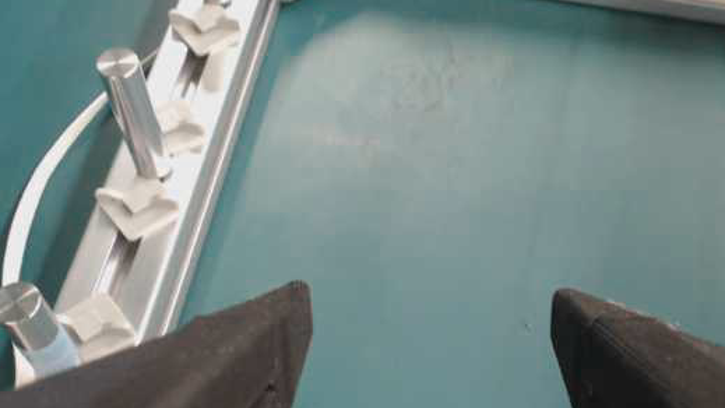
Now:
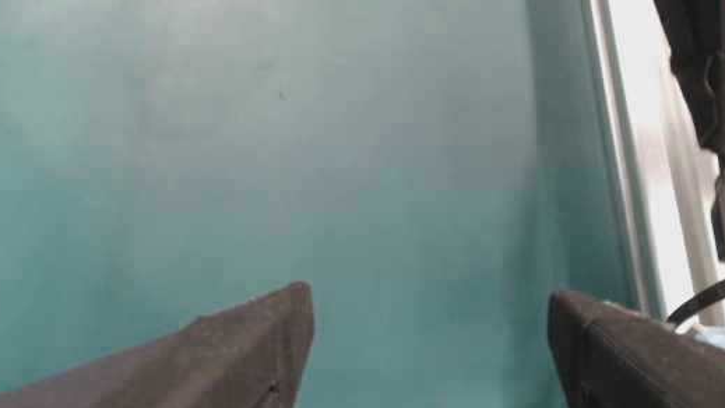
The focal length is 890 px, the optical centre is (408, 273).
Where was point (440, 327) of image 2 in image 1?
out of view
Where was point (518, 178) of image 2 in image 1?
out of view
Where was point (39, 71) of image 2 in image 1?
[279, 263]
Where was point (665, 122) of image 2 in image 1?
out of view
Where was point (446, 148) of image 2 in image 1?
out of view
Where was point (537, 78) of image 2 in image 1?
out of view
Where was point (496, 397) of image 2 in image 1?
out of view
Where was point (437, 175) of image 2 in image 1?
out of view
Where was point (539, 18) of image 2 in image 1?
out of view
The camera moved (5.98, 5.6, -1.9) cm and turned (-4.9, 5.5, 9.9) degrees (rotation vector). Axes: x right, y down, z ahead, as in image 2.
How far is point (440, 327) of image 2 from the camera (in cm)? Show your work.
Match in image 1: out of view, so can't triangulate
Depth by eye ≈ 29.9 cm
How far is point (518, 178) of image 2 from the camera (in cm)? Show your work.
Match in image 1: out of view, so can't triangulate
Depth by eye ≈ 32.6 cm
